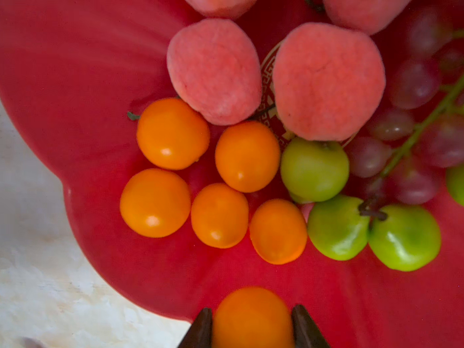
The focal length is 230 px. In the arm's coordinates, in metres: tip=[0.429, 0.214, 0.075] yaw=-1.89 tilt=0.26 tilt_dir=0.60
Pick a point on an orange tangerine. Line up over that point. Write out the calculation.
Orange tangerine: pixel (253, 339)
Spot straight below the gripper: (250, 319)
Error right in the picture ≈ 0.004 m
Error up in the picture ≈ 0.009 m (measured parallel to the ground, though from here the point appears below the landing spot)
Picture right, in the arm's axes = (cos(yaw), sin(yaw)) = (cos(-1.89), sin(-1.89)) = (-0.314, -0.949)
Picture up, in the arm's axes = (-sin(yaw), cos(yaw)) = (0.949, -0.314)
Move = error right × picture right + error up × picture up = 0.004 × (-0.314, -0.949) + 0.009 × (0.949, -0.314) = (0.007, -0.007) m
Target = tip + move = (0.429, 0.214) + (0.007, -0.007) = (0.436, 0.207) m
Distance to move = √(0.007² + (-0.007)²) = 0.010 m
Lined up already (within 0.02 m)? 0.010 < 0.02, so yes
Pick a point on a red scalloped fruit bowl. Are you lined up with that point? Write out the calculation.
Red scalloped fruit bowl: pixel (61, 87)
Spot straight below the gripper: (250, 319)
Error right in the picture ≈ -0.089 m
Error up in the picture ≈ 0.088 m
Picture right, in the arm's axes = (cos(yaw), sin(yaw)) = (cos(-1.89), sin(-1.89)) = (-0.314, -0.949)
Picture up, in the arm's axes = (-sin(yaw), cos(yaw)) = (0.949, -0.314)
Move = error right × picture right + error up × picture up = -0.089 × (-0.314, -0.949) + 0.088 × (0.949, -0.314) = (0.111, 0.057) m
Target = tip + move = (0.429, 0.214) + (0.111, 0.057) = (0.540, 0.271) m
Distance to move = √(0.111² + 0.057²) = 0.125 m
Lined up (within 0.02 m)? 0.125 ≥ 0.02, so no
